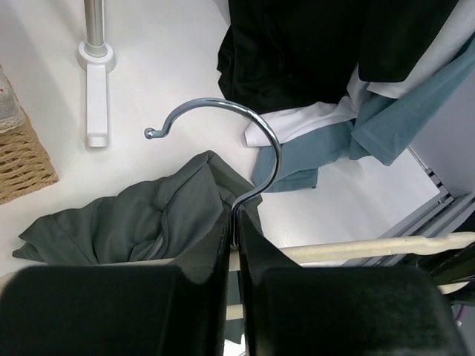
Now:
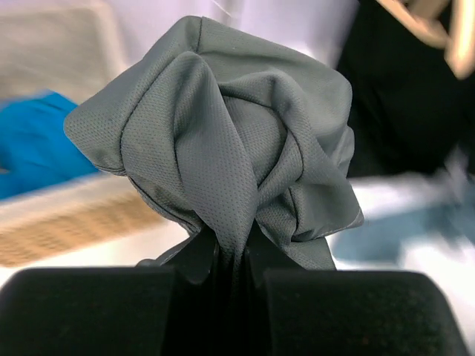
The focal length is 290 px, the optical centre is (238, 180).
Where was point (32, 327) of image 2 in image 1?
on the gripper
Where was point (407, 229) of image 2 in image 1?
[323, 153]
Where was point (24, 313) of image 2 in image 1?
on the gripper
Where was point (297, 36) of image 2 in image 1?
out of view
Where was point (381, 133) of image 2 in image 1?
[289, 65]
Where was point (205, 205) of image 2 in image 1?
moved
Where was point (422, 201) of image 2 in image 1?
[333, 124]
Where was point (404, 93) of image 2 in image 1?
[305, 16]
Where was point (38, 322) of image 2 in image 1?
on the gripper
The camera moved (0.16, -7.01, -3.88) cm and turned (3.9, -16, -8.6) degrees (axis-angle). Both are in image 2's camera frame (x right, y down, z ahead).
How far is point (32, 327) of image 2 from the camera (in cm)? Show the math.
Match in image 1: it moves with the camera, so can't triangulate
Depth ≈ 3.0 cm
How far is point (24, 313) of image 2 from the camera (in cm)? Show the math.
Match in image 1: it moves with the camera, so can't triangulate
Depth ≈ 3.0 cm
